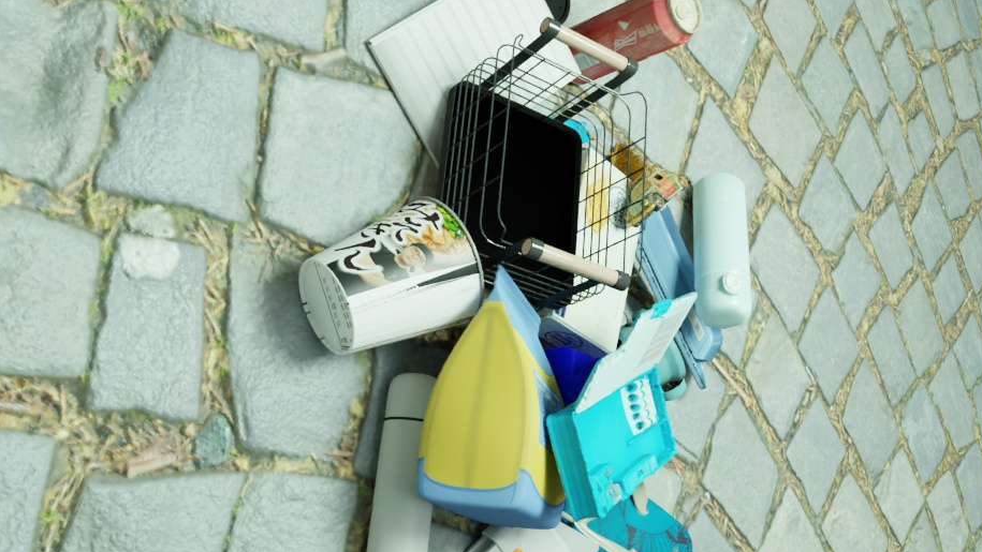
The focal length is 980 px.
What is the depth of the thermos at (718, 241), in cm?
119.8
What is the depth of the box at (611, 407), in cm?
89.1
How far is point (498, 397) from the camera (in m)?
0.83
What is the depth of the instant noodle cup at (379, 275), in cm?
85.4
